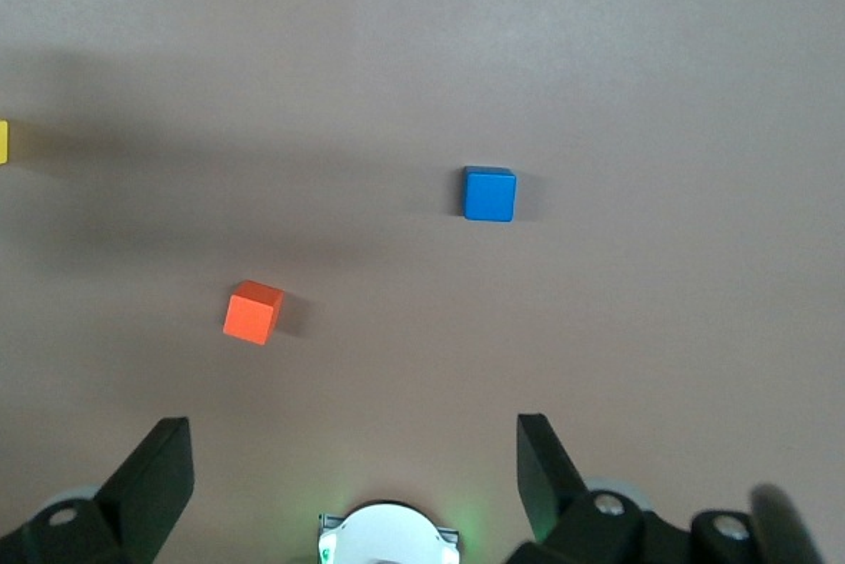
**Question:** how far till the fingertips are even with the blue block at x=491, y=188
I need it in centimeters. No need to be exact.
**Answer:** 41cm

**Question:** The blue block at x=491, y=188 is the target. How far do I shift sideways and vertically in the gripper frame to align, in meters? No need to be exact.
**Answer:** 0.12m to the right and 0.05m up

